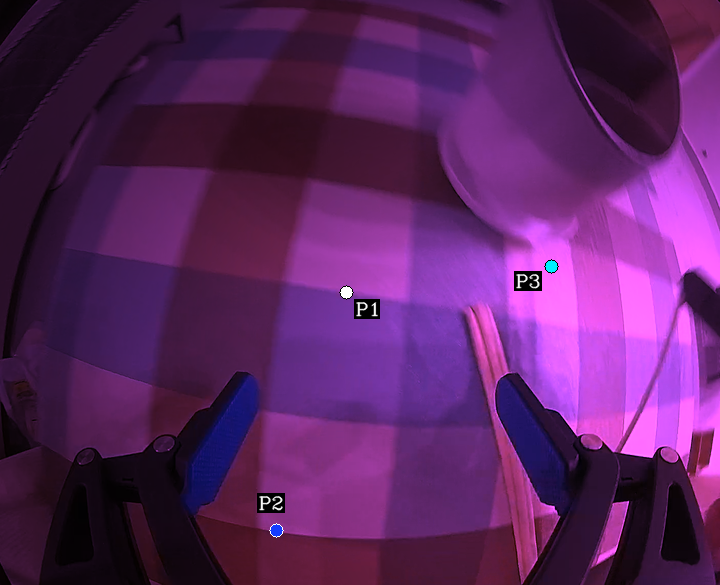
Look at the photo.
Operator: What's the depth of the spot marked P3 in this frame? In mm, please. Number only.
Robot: 187
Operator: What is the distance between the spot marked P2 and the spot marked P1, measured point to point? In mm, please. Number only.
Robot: 129
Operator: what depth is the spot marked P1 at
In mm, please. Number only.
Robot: 160
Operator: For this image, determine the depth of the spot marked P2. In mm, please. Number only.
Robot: 120
